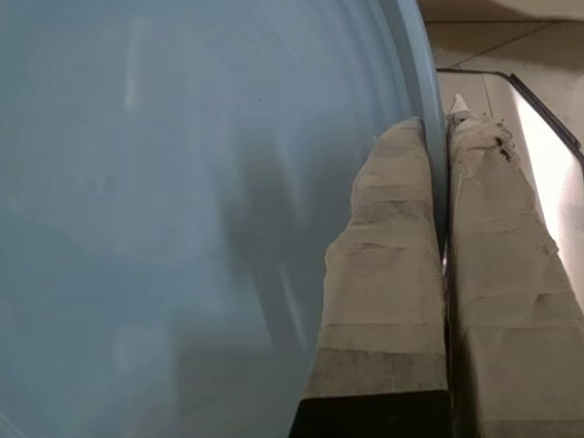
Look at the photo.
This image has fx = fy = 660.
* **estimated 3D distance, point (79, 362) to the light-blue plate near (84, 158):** 6 centimetres
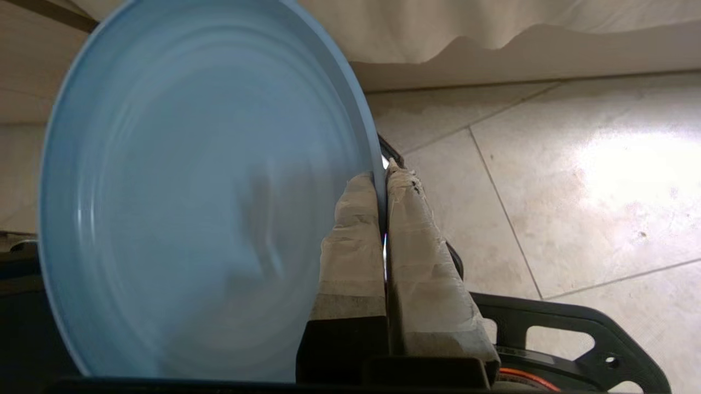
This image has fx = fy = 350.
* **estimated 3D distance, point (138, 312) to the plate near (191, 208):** 6 centimetres
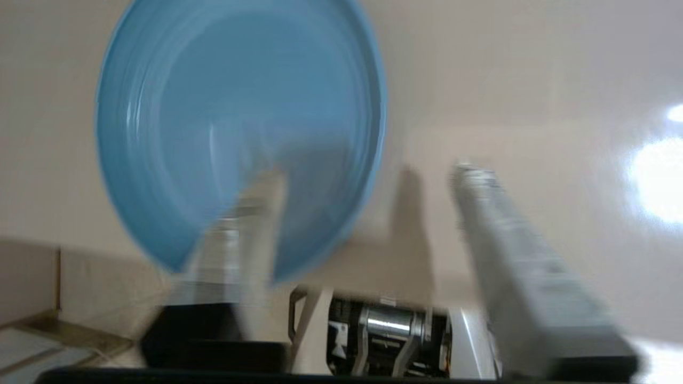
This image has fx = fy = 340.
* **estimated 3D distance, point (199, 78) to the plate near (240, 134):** 5 centimetres
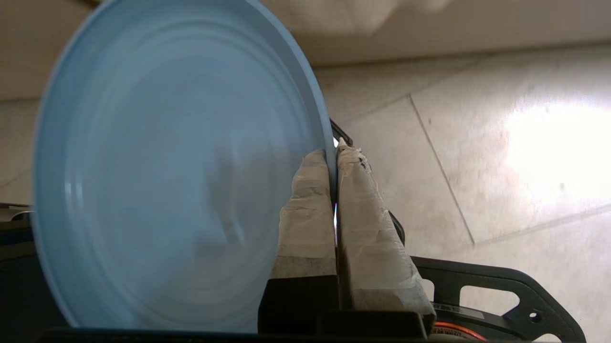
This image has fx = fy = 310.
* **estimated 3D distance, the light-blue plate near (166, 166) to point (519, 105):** 62 centimetres
